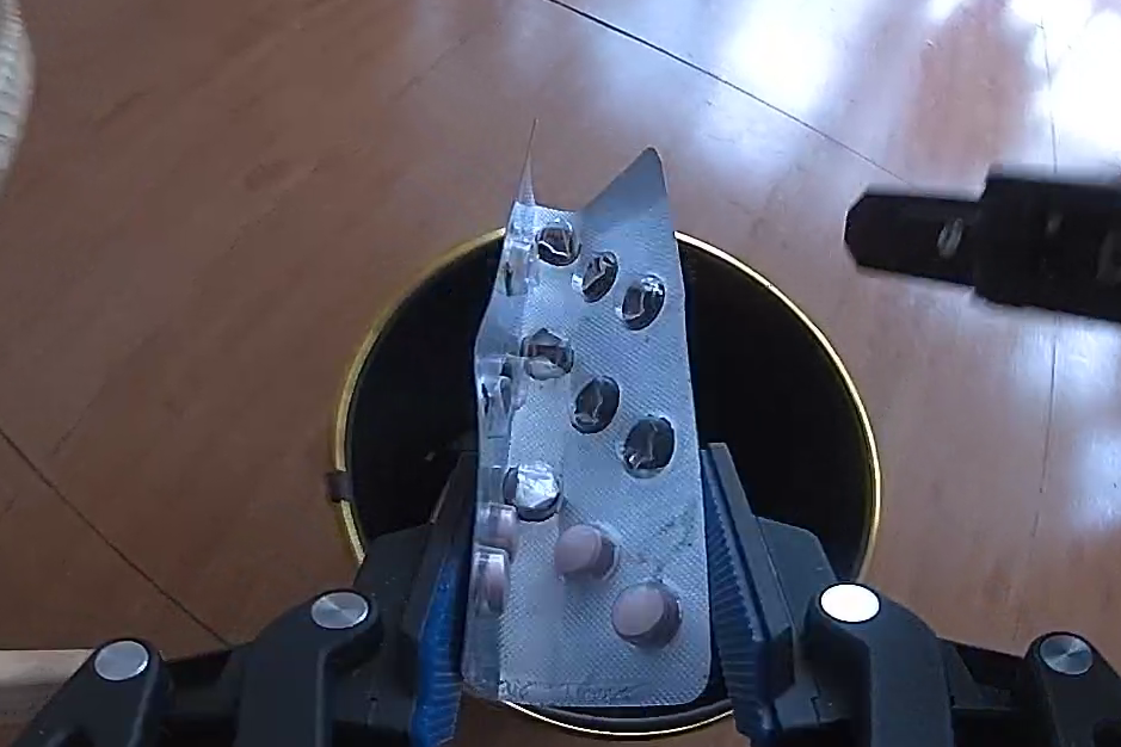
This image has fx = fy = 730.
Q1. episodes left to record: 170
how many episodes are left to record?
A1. 170 episodes

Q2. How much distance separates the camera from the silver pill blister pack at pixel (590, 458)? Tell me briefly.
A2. Somewhere near 3.9 inches.

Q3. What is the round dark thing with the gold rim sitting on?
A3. the brown floor

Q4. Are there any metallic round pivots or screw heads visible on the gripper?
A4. yes, several

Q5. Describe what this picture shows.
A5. A gripper holds a partly used silver blister pack with a few pink pills over a round black container with a gold rim on a brown floor.

